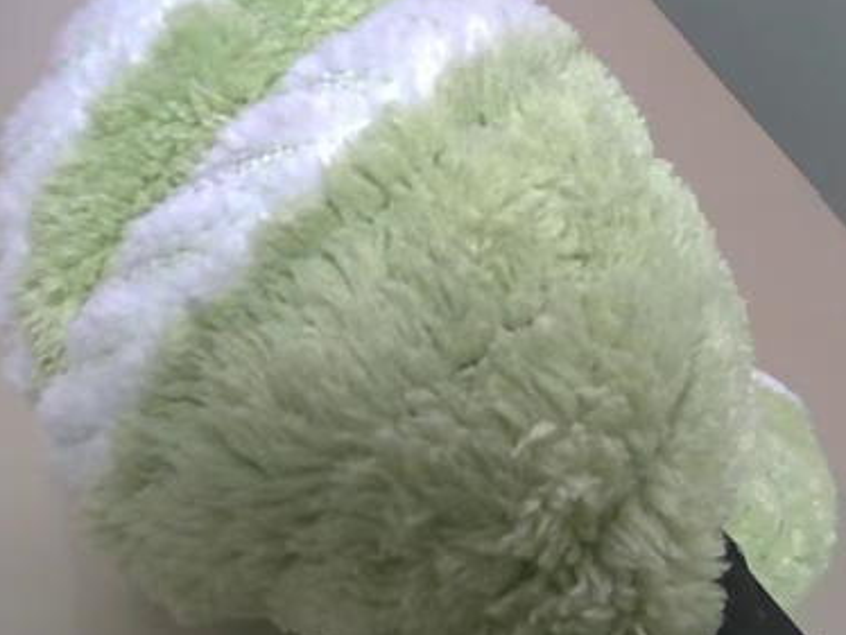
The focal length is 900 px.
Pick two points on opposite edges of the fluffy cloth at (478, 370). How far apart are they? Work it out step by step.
Physical size: about 4.7 cm
Edge pixels: (266, 619), (657, 162)
Size in pixels = sqrt((657 - 266)^2 + (619 - 162)^2) = 601 px
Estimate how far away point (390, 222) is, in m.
0.062
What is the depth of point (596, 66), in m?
0.074
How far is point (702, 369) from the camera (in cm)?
6.5
